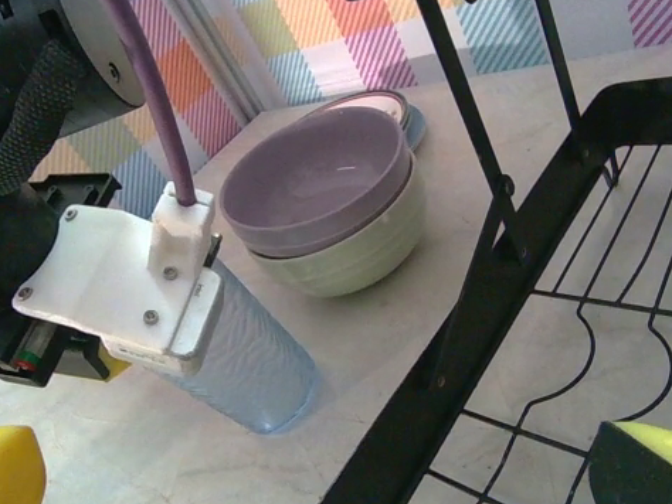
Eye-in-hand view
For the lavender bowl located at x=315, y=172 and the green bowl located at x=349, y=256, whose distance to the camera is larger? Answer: the lavender bowl
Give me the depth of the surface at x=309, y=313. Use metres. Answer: 0.46m
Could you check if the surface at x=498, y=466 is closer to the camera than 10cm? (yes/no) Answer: no
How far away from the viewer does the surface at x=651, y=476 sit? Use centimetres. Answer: 8cm
